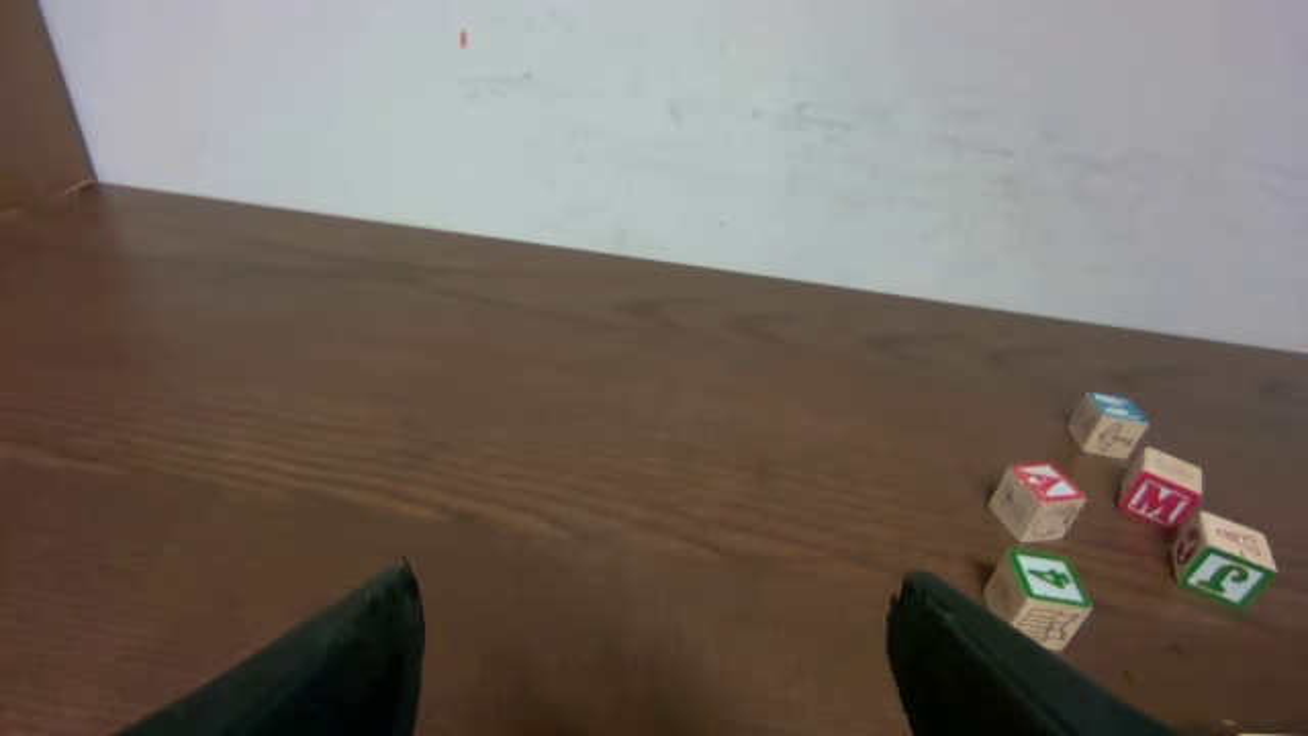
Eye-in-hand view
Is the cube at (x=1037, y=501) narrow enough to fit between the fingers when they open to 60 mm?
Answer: Yep
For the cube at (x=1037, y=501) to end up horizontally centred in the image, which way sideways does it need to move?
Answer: Left
